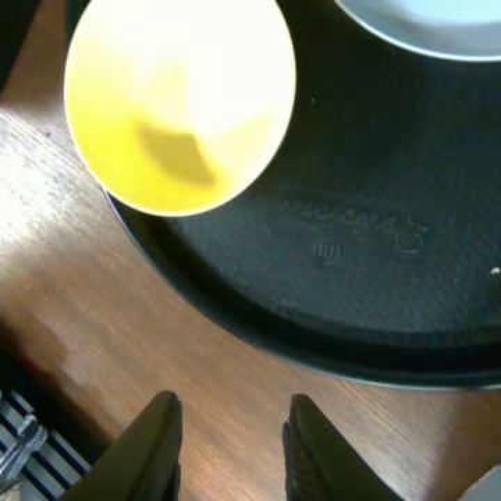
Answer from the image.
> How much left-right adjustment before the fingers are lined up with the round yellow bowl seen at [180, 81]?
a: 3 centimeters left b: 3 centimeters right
a
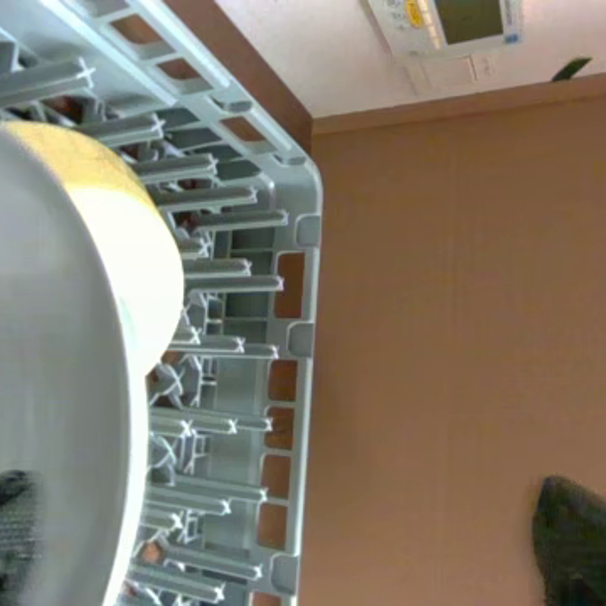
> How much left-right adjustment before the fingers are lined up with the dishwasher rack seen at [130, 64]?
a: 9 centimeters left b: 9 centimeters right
a
